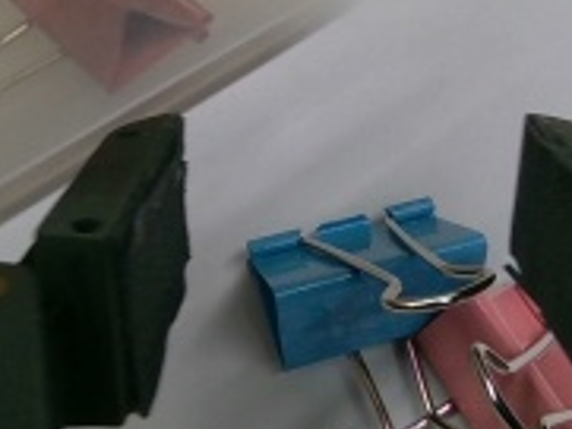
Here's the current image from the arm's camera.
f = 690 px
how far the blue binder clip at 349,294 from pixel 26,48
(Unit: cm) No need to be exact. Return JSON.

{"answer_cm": 7}

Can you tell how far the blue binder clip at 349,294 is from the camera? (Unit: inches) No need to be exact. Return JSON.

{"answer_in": 5}

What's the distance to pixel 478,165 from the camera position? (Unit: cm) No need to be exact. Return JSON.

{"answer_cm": 16}

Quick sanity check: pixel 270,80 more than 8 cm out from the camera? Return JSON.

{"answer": true}

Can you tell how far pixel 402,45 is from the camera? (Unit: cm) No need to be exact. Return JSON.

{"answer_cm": 18}

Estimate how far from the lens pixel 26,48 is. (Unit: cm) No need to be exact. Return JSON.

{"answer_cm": 11}

